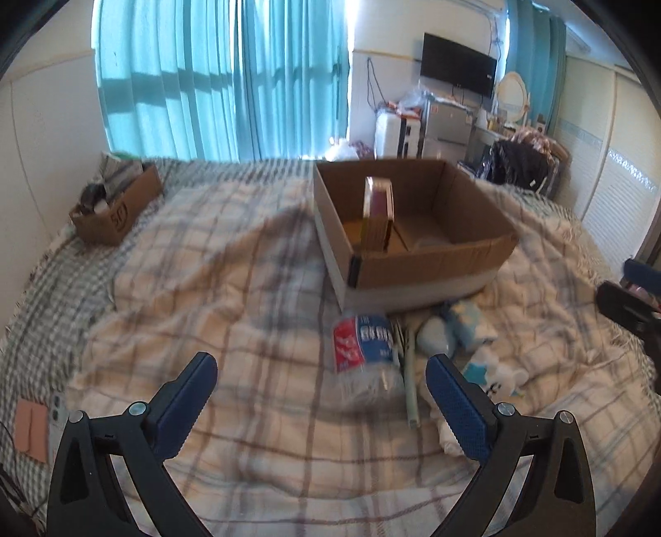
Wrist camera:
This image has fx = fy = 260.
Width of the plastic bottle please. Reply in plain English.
The plastic bottle is approximately 5.5cm in width.
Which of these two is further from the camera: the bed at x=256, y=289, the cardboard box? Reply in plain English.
Between the bed and the cardboard box, the more distant from the lens is the bed.
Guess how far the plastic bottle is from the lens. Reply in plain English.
In this image, the depth of the plastic bottle is roughly 21.2cm.
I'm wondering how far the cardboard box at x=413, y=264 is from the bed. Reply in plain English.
Straight-line distance, the bed to the cardboard box: 17.9cm.
